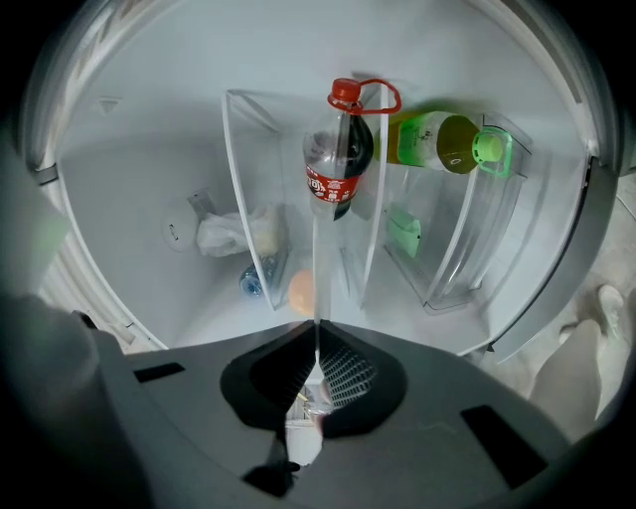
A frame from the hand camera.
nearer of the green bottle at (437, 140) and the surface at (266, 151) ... green bottle at (437, 140)
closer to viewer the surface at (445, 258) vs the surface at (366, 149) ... surface at (366, 149)
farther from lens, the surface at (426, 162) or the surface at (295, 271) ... surface at (295, 271)
